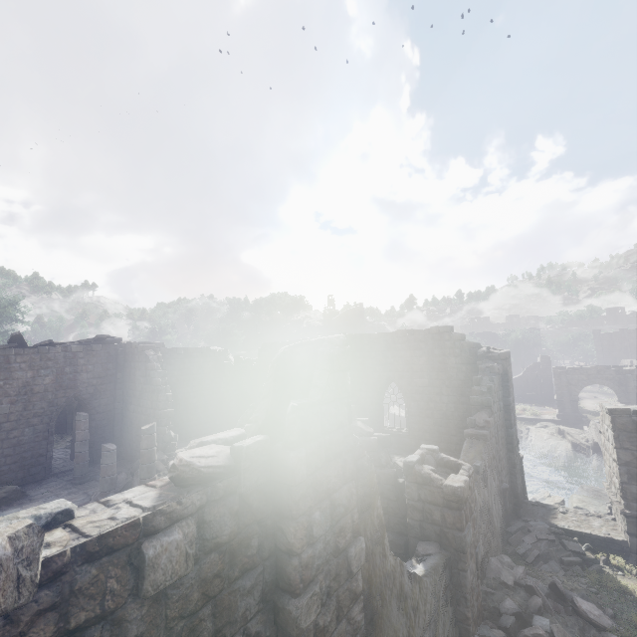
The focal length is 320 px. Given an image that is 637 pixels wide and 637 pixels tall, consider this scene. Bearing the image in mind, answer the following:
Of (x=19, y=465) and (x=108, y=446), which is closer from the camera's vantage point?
(x=108, y=446)

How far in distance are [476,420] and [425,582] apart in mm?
8197

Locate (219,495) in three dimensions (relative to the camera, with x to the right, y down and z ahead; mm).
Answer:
(-928, 1655, 2984)

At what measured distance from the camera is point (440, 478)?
25.8 ft

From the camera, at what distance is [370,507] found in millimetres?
5094

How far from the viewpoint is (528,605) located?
8.38 m

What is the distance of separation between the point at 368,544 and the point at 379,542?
36cm

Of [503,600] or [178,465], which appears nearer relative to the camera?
[178,465]

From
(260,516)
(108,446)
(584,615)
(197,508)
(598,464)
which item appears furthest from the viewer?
(598,464)

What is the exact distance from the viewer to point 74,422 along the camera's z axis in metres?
19.3

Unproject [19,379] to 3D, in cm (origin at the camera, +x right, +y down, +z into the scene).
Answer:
(-1545, 316, 1645)

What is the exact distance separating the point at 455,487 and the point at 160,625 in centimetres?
686

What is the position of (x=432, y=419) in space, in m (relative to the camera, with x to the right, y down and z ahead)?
(6.28, 5.57, 17.55)

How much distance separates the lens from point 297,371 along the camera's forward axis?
15.8 ft

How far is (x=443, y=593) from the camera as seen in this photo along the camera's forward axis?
22.7 ft

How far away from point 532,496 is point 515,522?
9997 millimetres

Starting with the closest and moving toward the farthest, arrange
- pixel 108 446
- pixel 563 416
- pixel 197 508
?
pixel 197 508 < pixel 108 446 < pixel 563 416

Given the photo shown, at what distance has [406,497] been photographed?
8188 mm

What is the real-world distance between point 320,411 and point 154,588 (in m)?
2.15

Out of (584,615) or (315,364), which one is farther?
(584,615)

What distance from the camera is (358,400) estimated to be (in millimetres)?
20484

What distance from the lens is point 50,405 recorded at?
17.3m

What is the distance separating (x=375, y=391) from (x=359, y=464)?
50.0 ft
